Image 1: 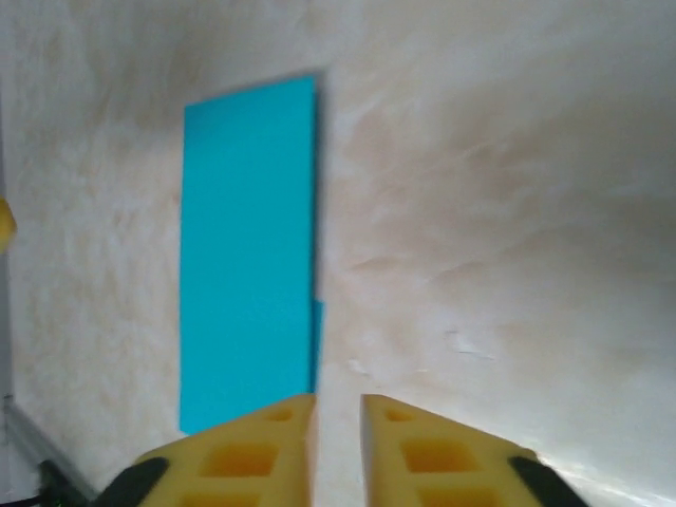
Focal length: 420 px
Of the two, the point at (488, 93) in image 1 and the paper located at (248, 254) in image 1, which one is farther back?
paper located at (248, 254) in image 1
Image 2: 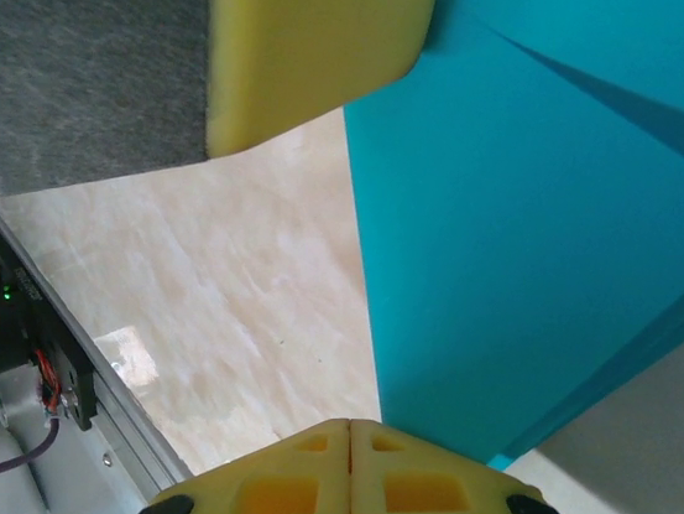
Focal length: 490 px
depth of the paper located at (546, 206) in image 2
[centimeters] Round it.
8
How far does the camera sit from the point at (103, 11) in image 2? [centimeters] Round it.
5
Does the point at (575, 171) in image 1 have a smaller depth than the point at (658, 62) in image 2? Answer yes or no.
no
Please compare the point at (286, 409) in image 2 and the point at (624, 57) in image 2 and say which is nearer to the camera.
point at (624, 57) in image 2
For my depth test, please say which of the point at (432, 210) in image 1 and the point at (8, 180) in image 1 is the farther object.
point at (8, 180) in image 1
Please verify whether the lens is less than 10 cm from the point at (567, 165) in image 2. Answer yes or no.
yes
